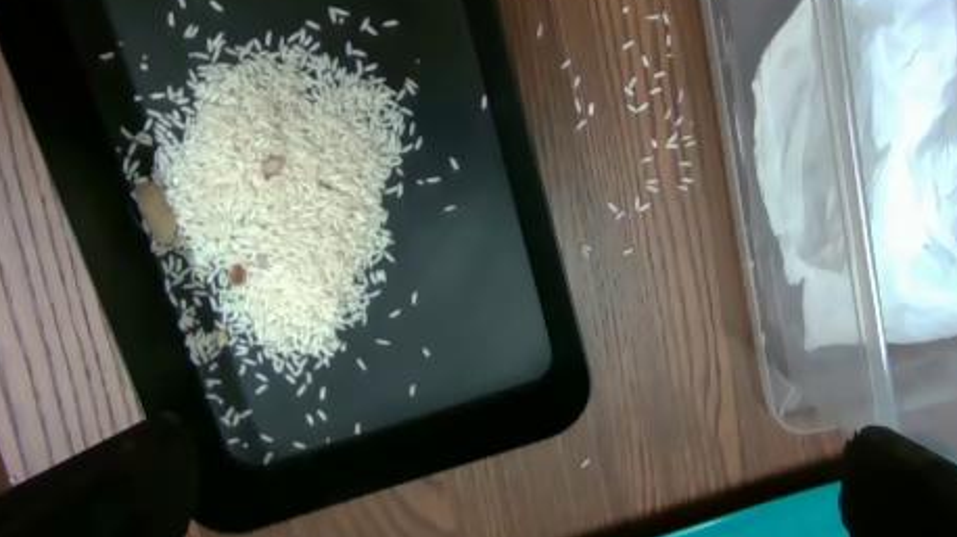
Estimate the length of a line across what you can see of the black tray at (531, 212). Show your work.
True span ≈ 20.8 cm
Opposite edges: (71, 227), (523, 115)
Span in pixels = sqrt((523 - 71)^2 + (227 - 115)^2) = 466 px
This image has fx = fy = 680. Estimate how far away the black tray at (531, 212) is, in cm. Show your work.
Distance = focal length * true span / span in pixels = 680 * 20.8 / 466 = 30.4 cm
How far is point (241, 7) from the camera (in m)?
0.30
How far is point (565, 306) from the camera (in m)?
0.34
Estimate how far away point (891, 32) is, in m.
0.30
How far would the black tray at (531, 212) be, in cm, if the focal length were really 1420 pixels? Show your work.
Distance = focal length * true span / span in pixels = 1420 * 20.8 / 466 = 63.4 cm
